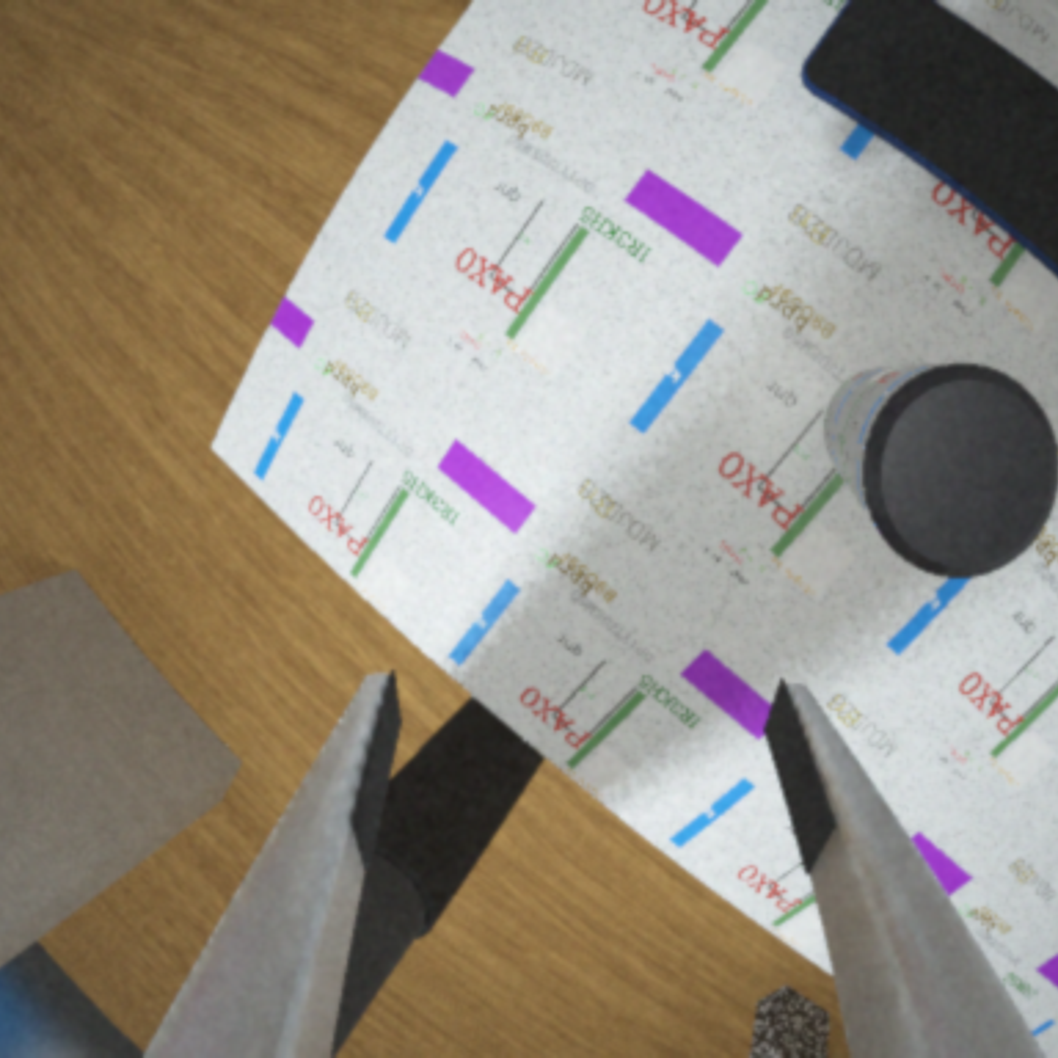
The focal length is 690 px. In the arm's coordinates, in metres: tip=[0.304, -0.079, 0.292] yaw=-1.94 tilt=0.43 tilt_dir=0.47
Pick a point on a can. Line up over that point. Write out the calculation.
Can: pixel (946, 464)
Spot straight below the gripper: (703, 501)
Error right in the picture ≈ 0.069 m
Error up in the picture ≈ 0.041 m
Picture right, in the arm's axes = (cos(yaw), sin(yaw)) = (cos(-1.94), sin(-1.94)) = (-0.361, -0.933)
Picture up, in the arm's axes = (-sin(yaw), cos(yaw)) = (0.933, -0.361)
Move = error right * picture right + error up * picture up = 0.069 * (-0.361, -0.933) + 0.041 * (0.933, -0.361) = (0.013, -0.079) m
New position = tip + move = (0.304, -0.079) + (0.013, -0.079) = (0.317, -0.158) m
Length of the move = sqrt(0.013^2 + (-0.079)^2) = 0.080 m
Lined up already (within 0.02 m)? 0.080 >= 0.02, so no
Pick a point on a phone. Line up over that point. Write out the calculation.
Phone: pixel (984, 130)
Spot straight below the gripper: (703, 501)
Error right in the picture ≈ 0.116 m
Error up in the picture ≈ 0.174 m
Picture right, in the arm's axes = (cos(yaw), sin(yaw)) = (cos(-1.94), sin(-1.94)) = (-0.361, -0.933)
Picture up, in the arm's axes = (-sin(yaw), cos(yaw)) = (0.933, -0.361)
Move = error right * picture right + error up * picture up = 0.116 * (-0.361, -0.933) + 0.174 * (0.933, -0.361) = (0.120, -0.171) m
New position = tip + move = (0.304, -0.079) + (0.120, -0.171) = (0.424, -0.250) m
Length of the move = sqrt(0.120^2 + (-0.171)^2) = 0.209 m
Lined up already (within 0.02 m)? 0.209 >= 0.02, so no
